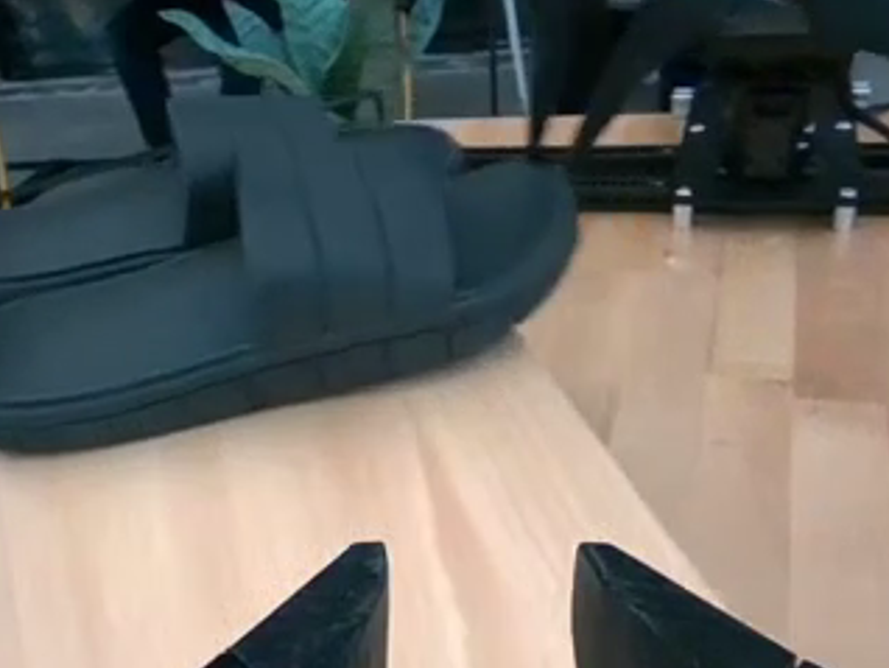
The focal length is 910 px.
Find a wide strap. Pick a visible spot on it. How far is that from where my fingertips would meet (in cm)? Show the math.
Where the fingertips would meet: pixel (487, 592), depth ≈ 11.0 cm
Wide strap: pixel (342, 202), depth ≈ 32.4 cm
Ahead = object depth - fingertip depth = 32.4 - 11.0 = 21.4 cm
Right of the fingertips ≈ -3.2 cm
Down from the fingertips ≈ -10.2 cm
Straight-line distance = sqrt(ahead^2 + right^2 + down^2) = sqrt(21.4^2 + (-3.2)^2 + (-10.2)^2) = 23.9 cm
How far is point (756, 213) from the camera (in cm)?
64.9
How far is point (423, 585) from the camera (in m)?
0.25
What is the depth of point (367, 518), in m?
0.28
